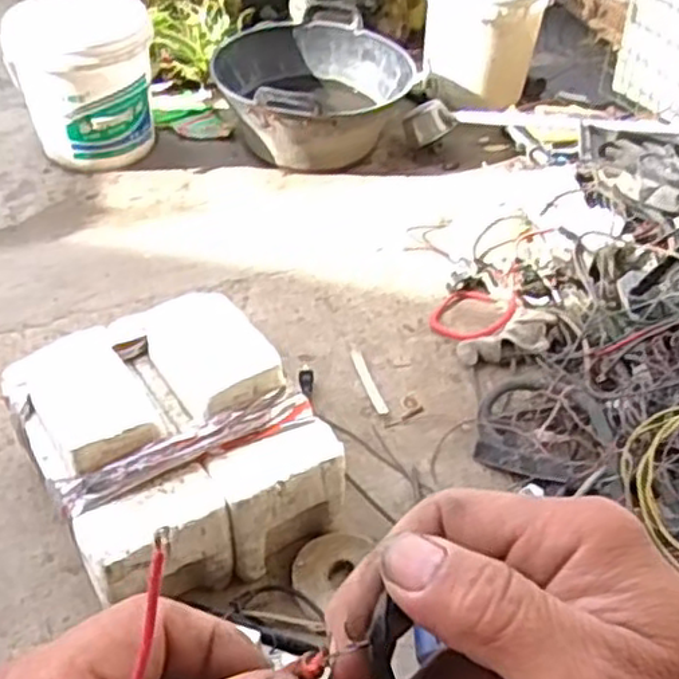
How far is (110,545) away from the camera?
2.302 feet

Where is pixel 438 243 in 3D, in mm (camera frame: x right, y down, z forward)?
(145, -141, 1221)

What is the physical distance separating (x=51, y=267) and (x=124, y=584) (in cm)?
62.7

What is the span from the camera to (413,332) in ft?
3.615

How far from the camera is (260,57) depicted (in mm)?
1537

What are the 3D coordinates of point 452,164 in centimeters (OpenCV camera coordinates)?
(19.8, -30.6, 145.0)

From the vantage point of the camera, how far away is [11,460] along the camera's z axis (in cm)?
91.1

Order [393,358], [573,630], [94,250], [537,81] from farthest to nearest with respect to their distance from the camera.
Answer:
[537,81] → [94,250] → [393,358] → [573,630]

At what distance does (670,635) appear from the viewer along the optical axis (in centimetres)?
20.8

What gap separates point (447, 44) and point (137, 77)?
0.594m

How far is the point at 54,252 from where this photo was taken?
1223 millimetres

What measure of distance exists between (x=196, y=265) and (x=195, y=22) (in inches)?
25.70

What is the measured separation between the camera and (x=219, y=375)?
2.690ft

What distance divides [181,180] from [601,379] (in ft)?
2.656

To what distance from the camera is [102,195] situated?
1.391m

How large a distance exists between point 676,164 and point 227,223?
0.677 metres

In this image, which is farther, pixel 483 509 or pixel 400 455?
pixel 400 455

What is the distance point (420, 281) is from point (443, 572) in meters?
0.965

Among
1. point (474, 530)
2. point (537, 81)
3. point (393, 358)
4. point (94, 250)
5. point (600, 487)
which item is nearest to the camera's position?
point (474, 530)

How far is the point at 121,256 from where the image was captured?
47.68 inches

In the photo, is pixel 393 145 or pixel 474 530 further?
pixel 393 145

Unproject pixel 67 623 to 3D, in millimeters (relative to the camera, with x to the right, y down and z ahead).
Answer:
(-260, 271, 771)

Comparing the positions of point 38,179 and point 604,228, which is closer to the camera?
point 604,228
